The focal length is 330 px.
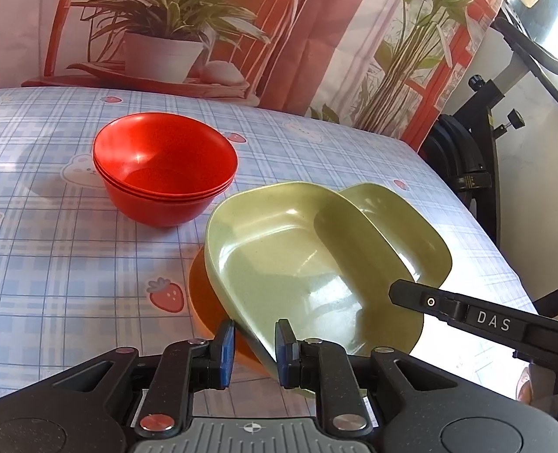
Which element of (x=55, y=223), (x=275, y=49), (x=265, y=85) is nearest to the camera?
(x=55, y=223)

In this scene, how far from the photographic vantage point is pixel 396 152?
2.026ft

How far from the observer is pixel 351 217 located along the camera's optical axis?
0.246 m

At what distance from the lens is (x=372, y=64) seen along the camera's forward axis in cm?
64.7

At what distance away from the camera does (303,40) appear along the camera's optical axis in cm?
56.8

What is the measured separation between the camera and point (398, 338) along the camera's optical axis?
0.204 meters

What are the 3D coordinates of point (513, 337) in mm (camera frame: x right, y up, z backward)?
(122, -53, -128)

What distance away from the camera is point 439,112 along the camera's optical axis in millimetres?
800

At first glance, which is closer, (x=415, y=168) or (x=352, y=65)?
(x=415, y=168)

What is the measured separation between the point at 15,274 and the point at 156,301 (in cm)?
11.1

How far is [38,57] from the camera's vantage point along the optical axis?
15.55 inches

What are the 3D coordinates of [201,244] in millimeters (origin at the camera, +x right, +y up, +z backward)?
(-64, -15, -265)

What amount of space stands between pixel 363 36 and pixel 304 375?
2.252 ft

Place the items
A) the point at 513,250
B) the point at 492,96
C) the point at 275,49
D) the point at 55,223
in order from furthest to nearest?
1. the point at 513,250
2. the point at 492,96
3. the point at 275,49
4. the point at 55,223

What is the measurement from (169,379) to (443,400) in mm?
67

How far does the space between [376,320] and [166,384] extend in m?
0.183

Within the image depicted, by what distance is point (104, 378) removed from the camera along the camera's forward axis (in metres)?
0.068

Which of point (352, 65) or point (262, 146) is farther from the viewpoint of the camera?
point (352, 65)

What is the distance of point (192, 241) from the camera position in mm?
263

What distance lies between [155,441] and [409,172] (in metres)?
0.591

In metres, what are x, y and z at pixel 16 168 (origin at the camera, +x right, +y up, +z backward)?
(-0.253, 0.063, -0.239)

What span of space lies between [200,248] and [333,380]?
199 millimetres
